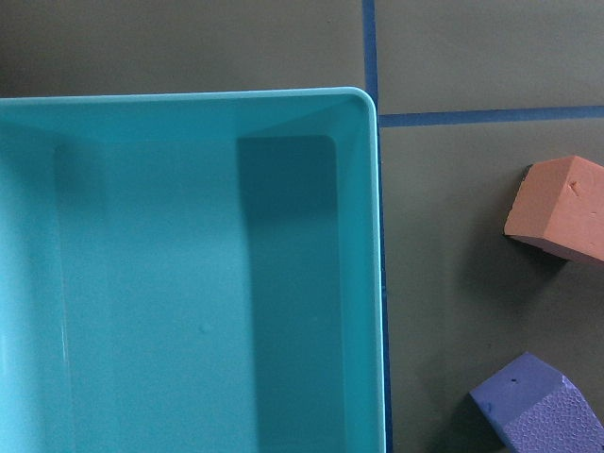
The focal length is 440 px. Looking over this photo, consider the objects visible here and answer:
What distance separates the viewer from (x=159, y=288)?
1.149 ft

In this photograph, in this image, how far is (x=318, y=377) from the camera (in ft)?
1.181

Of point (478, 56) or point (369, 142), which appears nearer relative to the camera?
point (369, 142)

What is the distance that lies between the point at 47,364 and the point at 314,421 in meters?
0.216

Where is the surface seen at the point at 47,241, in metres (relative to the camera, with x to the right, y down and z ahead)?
(-0.197, 0.009, 0.338)

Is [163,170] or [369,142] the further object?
[163,170]

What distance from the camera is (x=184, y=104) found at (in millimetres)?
251

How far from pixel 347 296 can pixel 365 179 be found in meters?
0.112

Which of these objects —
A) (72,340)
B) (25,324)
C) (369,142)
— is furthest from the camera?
(72,340)

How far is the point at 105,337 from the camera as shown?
0.351 metres

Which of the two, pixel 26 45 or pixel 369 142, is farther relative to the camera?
pixel 26 45

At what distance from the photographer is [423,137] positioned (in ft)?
1.160

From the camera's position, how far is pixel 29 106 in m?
0.242

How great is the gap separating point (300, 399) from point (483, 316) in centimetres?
16.6

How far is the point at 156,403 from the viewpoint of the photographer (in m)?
0.355

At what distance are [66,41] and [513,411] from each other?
0.438 metres

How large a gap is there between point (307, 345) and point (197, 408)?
0.102 m

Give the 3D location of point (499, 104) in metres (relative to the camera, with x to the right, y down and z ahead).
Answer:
(0.159, -0.101, 0.354)

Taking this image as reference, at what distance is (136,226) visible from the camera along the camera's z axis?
13.65 inches

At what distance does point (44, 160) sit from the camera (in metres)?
0.337

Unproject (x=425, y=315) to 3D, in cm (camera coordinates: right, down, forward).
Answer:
(10.1, 7.1, 36.2)

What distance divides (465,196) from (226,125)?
0.198 m

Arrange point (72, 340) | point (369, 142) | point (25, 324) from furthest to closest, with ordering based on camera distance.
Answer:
1. point (72, 340)
2. point (25, 324)
3. point (369, 142)
